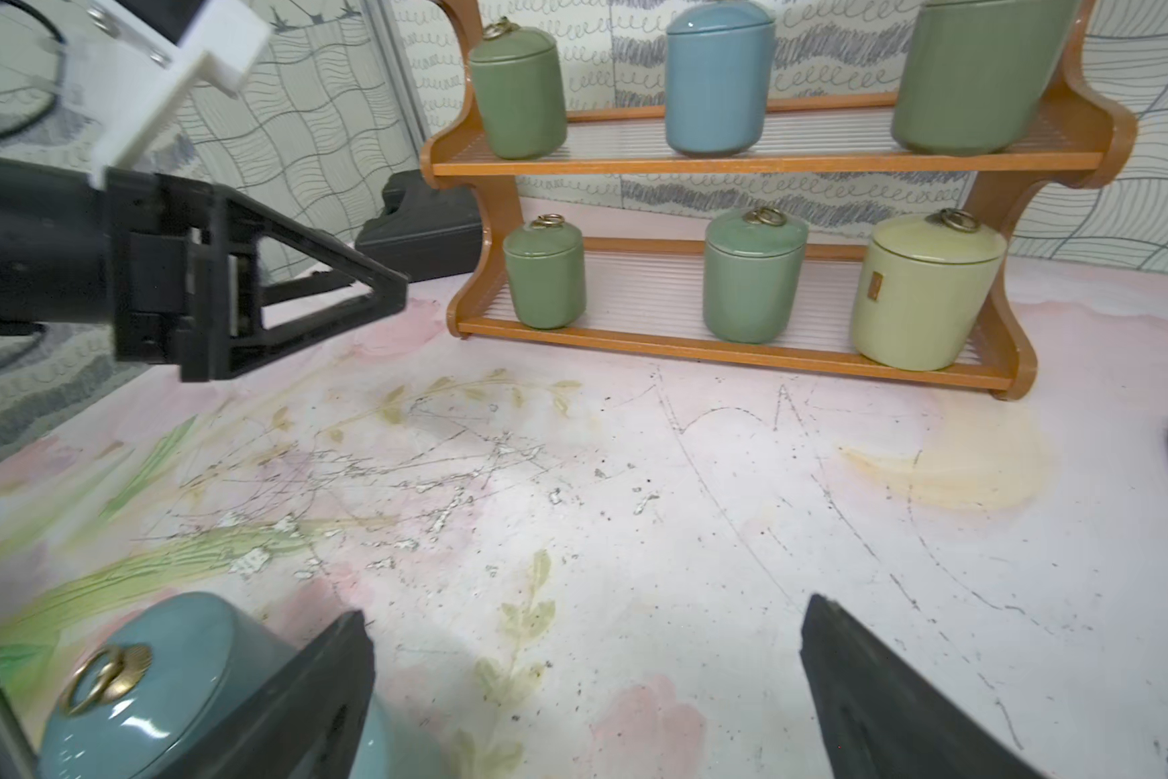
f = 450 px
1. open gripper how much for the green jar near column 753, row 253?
The green jar near column 753, row 253 is roughly 7.4 cm across.
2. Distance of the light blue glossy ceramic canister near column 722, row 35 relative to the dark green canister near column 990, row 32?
A string stretched from the dark green canister near column 990, row 32 to the light blue glossy ceramic canister near column 722, row 35 would measure 14.4 cm.
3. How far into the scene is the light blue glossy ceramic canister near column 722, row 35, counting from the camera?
Measured from the camera, the light blue glossy ceramic canister near column 722, row 35 is 29.1 cm away.
